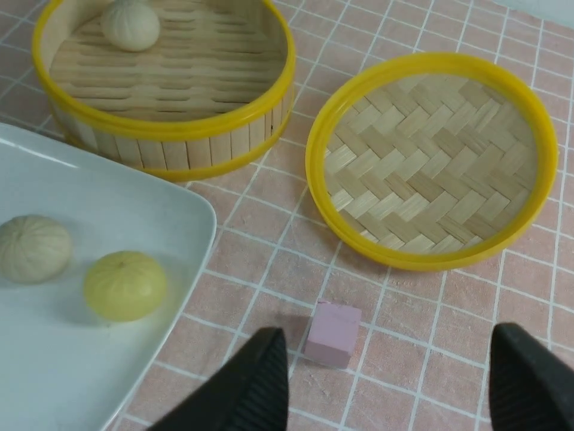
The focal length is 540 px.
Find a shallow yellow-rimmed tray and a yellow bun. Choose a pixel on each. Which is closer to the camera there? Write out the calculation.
Shallow yellow-rimmed tray: pixel (431, 158), depth ≈ 52.0 cm
Yellow bun: pixel (124, 285), depth ≈ 38.0 cm
Depths: 38.0 < 52.0
Closer to the camera: yellow bun
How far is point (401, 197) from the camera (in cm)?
50.3
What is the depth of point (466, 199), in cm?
49.1
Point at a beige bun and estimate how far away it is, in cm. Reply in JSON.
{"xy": [31, 248], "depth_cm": 38.8}
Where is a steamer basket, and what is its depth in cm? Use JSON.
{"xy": [168, 129], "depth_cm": 43.6}
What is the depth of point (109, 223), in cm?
44.8
